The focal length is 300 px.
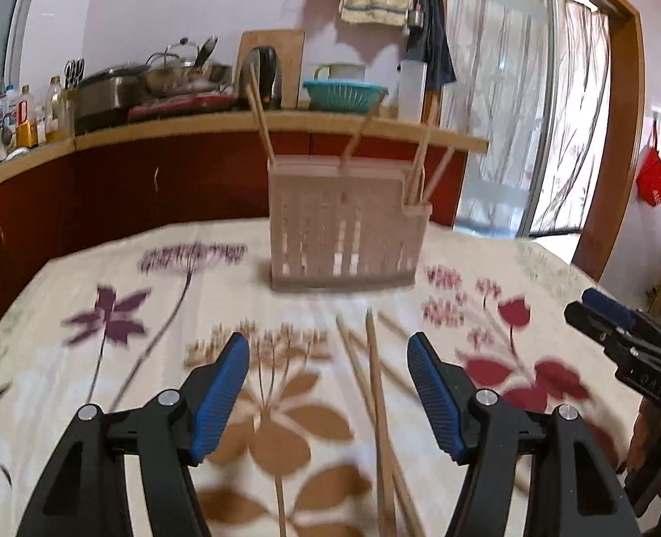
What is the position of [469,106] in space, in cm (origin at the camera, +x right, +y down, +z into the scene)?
(70.8, -82.0, 124.1)

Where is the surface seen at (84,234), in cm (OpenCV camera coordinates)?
(-77.6, -10.5, 70.4)

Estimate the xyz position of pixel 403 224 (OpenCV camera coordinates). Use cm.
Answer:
(8.1, -4.9, 32.3)

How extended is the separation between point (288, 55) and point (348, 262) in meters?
1.009

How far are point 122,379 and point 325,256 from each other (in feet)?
0.803

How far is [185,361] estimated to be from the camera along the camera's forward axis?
0.240 metres

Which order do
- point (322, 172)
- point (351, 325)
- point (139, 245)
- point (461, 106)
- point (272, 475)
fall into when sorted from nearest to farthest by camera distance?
point (272, 475)
point (322, 172)
point (351, 325)
point (139, 245)
point (461, 106)

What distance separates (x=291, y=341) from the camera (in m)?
0.280

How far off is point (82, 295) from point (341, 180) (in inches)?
14.19

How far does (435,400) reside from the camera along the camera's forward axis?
0.081 meters

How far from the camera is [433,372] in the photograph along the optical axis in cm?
8.7

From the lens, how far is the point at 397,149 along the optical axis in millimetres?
623

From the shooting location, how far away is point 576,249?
1.645 meters

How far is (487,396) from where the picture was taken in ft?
0.236

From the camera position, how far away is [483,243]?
20.41 inches

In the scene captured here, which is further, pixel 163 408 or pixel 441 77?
pixel 441 77

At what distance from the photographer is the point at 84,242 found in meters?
0.705

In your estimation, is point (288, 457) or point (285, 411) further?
point (285, 411)

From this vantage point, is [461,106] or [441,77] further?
[461,106]

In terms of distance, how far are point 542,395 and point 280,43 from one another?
126.8 centimetres

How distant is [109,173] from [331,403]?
32.97 inches

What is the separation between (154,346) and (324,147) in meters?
0.538

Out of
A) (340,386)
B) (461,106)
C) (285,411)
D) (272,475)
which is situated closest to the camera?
(272,475)
